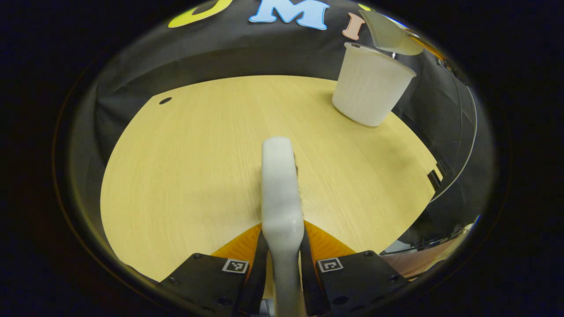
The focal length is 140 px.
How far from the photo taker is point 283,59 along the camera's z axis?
0.46m

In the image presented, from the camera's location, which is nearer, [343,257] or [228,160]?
[343,257]

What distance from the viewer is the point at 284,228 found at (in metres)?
0.11

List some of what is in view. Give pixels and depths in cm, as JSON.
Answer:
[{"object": "broom", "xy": [280, 189], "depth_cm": 12.8}]

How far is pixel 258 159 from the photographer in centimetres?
25.1

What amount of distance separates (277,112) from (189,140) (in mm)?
233

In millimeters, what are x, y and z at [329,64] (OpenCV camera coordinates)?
(231, -528, 496)

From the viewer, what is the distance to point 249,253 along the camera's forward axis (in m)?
0.08

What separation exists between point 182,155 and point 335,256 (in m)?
0.30

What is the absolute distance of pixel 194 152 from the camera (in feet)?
0.80

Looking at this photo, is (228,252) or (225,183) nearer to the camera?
(228,252)

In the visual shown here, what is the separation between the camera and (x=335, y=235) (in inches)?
6.93

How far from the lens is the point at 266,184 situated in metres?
0.13

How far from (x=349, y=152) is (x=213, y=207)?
0.29 m

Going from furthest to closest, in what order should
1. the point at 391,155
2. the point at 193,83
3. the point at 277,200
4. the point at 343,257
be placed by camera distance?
the point at 193,83, the point at 391,155, the point at 277,200, the point at 343,257

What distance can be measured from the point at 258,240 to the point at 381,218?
23.0 cm

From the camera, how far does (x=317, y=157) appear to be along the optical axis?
26.7 cm

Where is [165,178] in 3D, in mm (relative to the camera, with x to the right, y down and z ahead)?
(-223, 37, 199)
